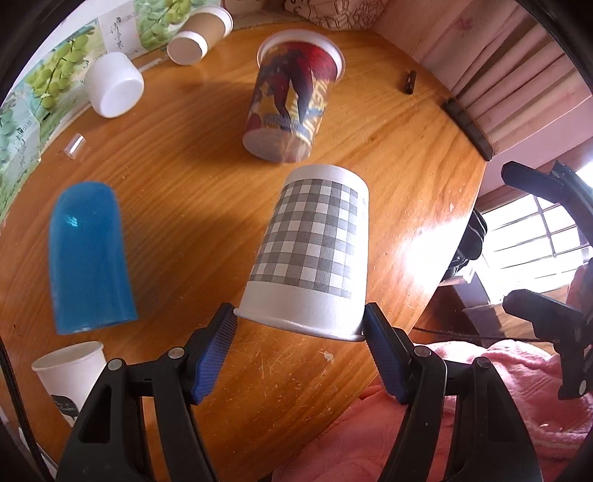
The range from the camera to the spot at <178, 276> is 15.5 cm.
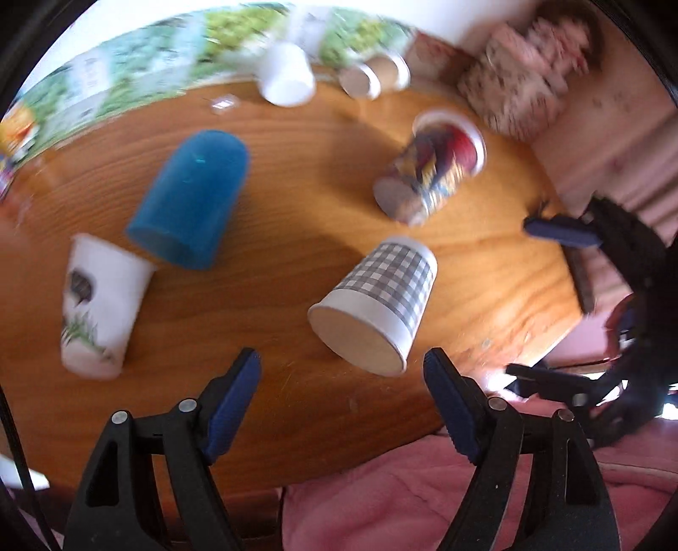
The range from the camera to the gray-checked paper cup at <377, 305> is 14.2 cm.
